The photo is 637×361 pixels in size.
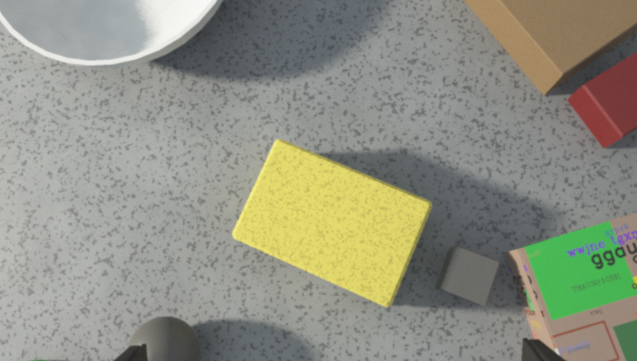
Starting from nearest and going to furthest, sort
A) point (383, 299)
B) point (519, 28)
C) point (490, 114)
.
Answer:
point (383, 299), point (519, 28), point (490, 114)

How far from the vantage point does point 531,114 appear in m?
0.363

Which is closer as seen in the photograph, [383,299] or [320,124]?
[383,299]

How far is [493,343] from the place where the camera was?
1.110 ft

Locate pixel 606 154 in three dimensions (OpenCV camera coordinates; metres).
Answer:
(0.183, -0.017, 0.355)

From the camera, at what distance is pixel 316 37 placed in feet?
1.266

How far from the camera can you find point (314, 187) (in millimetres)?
325

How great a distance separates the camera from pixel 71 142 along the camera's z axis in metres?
0.386

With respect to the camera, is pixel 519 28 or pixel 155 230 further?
pixel 155 230

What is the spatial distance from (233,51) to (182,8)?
0.049 metres

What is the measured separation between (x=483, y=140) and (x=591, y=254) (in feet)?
0.314

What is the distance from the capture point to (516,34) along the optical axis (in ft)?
1.143

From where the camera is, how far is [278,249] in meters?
0.320

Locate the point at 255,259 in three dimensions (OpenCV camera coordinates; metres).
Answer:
(-0.040, 0.051, 0.360)

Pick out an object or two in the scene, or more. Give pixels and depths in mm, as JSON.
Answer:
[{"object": "block", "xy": [467, 275], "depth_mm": 321}, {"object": "sponge", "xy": [333, 221], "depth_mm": 321}, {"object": "ball", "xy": [168, 341], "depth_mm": 315}]

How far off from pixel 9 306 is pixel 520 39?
1.214 feet

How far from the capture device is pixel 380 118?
1.217 feet

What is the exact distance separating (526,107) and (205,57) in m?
0.219
